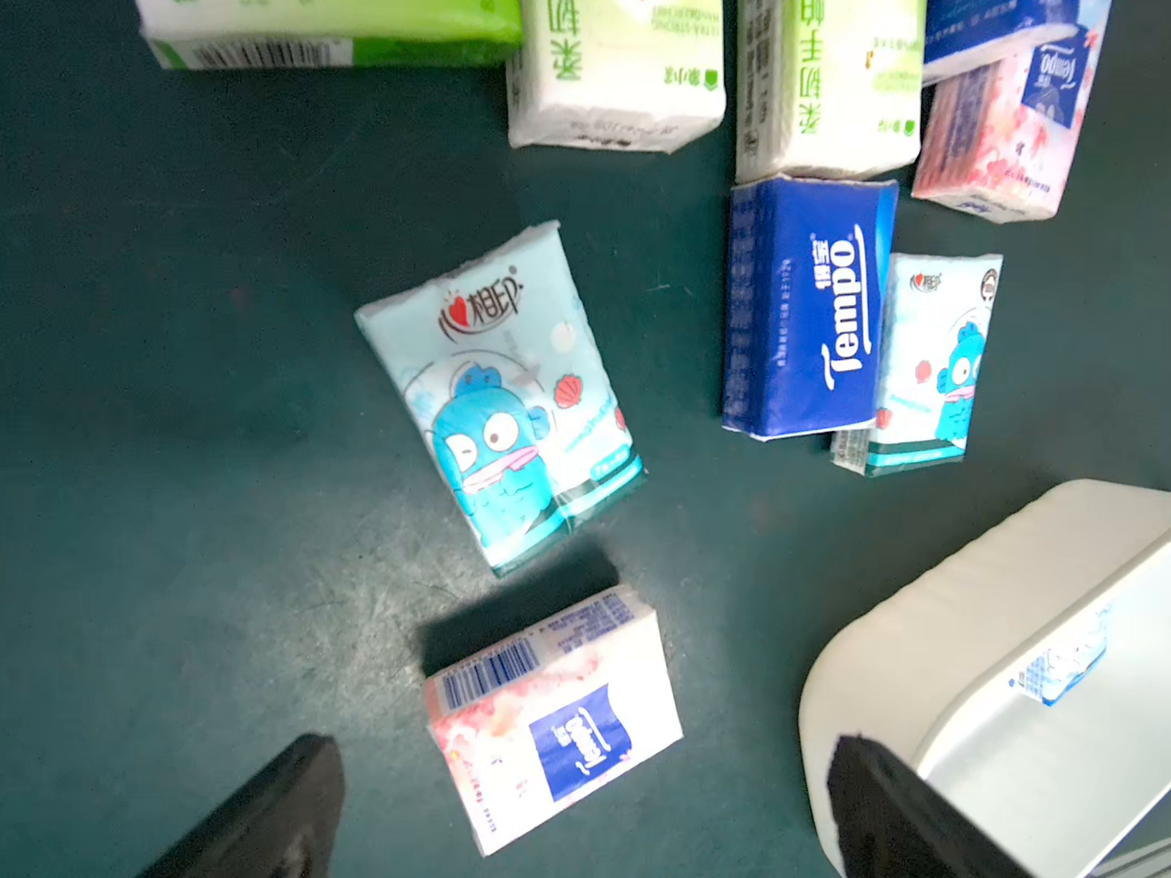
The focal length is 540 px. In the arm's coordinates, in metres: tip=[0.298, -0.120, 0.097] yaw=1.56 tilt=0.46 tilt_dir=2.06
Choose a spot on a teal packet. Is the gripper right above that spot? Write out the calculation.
Teal packet: pixel (480, 342)
Where the gripper would land: (479, 571)
Offset right in the picture ≈ -0.003 m
Offset up in the picture ≈ 0.068 m
Picture right, in the arm's axes = (cos(yaw), sin(yaw)) = (cos(1.56), sin(1.56)) = (0.011, 1.000)
Picture up, in the arm's axes = (-sin(yaw), cos(yaw)) = (-1.000, 0.011)
Move = offset right * picture right + offset up * picture up = -0.003 * (0.011, 1.000) + 0.068 * (-1.000, 0.011) = (-0.068, -0.002) m
Target = tip + move = (0.298, -0.120) + (-0.068, -0.002) = (0.230, -0.122) m
Distance to move = sqrt((-0.068)^2 + (-0.002)^2) = 0.068 m
Lined up (within 0.02 m)? 0.068 >= 0.02, so no
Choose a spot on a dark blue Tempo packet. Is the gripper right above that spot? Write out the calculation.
Dark blue Tempo packet: pixel (812, 232)
Where the gripper would land: (479, 571)
Offset right in the picture ≈ 0.097 m
Offset up in the picture ≈ 0.096 m
Picture right, in the arm's axes = (cos(yaw), sin(yaw)) = (cos(1.56), sin(1.56)) = (0.011, 1.000)
Picture up, in the arm's axes = (-sin(yaw), cos(yaw)) = (-1.000, 0.011)
Move = offset right * picture right + offset up * picture up = 0.097 * (0.011, 1.000) + 0.096 * (-1.000, 0.011) = (-0.095, 0.098) m
Target = tip + move = (0.298, -0.120) + (-0.095, 0.098) = (0.203, -0.022) m
Distance to move = sqrt((-0.095)^2 + 0.098^2) = 0.136 m
Lined up (within 0.02 m)? 0.136 >= 0.02, so no
